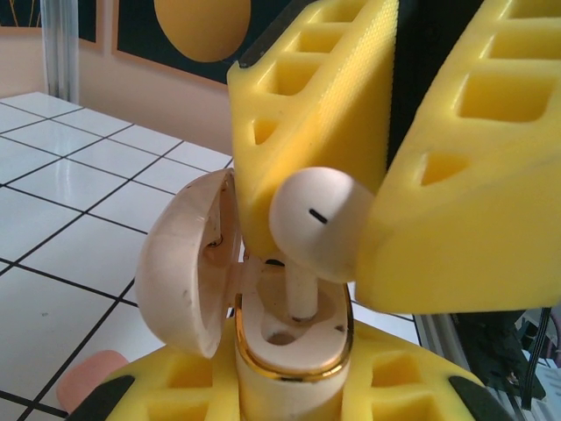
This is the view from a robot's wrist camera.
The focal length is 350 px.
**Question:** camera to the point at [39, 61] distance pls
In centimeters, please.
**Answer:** 64.3 centimeters.

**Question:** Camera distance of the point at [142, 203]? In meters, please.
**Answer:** 0.443 meters.

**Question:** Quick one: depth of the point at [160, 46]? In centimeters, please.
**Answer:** 64.9 centimeters.

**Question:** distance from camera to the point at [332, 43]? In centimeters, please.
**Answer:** 7.1 centimeters.

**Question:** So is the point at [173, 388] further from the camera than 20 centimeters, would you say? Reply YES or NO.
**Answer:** NO.

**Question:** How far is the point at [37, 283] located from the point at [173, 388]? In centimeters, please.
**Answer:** 30.8 centimeters.

